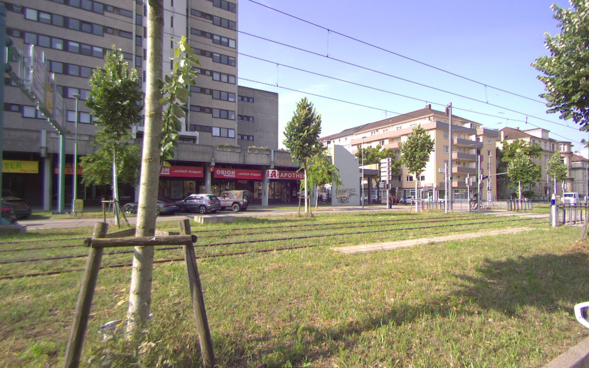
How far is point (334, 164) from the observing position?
3444cm

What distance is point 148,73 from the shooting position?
2204 millimetres

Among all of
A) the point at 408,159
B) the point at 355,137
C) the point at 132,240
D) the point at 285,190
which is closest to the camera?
the point at 132,240

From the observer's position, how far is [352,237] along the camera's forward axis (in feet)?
30.4

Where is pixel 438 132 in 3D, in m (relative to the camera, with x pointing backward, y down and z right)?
(-59.72, -10.24, 28.01)

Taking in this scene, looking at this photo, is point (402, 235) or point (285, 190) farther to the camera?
point (285, 190)

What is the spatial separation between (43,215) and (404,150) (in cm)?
2668

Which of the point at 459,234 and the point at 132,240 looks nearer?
the point at 132,240

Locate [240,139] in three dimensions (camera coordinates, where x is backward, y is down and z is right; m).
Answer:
(-56.46, -8.45, -10.59)

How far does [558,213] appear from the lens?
13.0 meters

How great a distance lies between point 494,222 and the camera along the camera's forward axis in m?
14.5

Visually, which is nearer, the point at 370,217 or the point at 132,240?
the point at 132,240

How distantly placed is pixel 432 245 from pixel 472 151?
6575 centimetres

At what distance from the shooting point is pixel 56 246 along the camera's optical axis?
24.6ft

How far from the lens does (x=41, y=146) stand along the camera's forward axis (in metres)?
25.5

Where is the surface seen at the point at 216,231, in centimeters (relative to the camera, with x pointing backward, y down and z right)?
(-1050, 152, -279)

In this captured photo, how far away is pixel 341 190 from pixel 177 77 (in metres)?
41.3

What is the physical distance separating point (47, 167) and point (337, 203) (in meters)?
31.7

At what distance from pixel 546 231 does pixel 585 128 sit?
4.04 m

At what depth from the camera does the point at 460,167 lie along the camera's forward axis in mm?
60729

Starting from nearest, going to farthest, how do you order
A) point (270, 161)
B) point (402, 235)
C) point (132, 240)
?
point (132, 240), point (402, 235), point (270, 161)

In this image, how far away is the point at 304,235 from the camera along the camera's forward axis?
969 centimetres

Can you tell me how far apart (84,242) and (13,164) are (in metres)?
25.6
